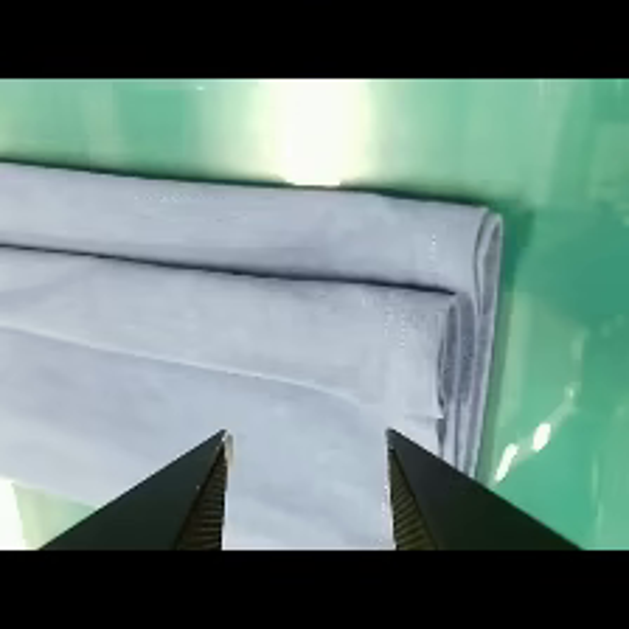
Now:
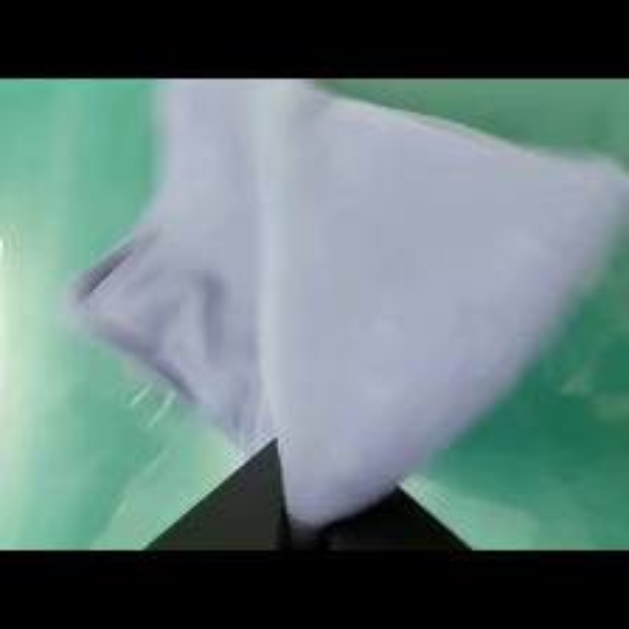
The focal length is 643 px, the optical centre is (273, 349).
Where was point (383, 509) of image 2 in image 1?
on the gripper
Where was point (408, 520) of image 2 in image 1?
on the gripper
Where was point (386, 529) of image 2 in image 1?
on the gripper
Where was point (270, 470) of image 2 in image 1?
on the gripper
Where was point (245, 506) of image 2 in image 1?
on the gripper
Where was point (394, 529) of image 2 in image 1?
on the gripper
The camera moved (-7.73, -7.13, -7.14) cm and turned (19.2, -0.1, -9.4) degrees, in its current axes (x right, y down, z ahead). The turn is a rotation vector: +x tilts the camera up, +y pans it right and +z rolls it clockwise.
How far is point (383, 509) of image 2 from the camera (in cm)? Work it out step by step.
Match in image 1: it moves with the camera, so can't triangulate
Depth ≈ 11.7 cm
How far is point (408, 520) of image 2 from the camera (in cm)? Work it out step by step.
Match in image 1: it moves with the camera, so can't triangulate
Depth ≈ 11.4 cm
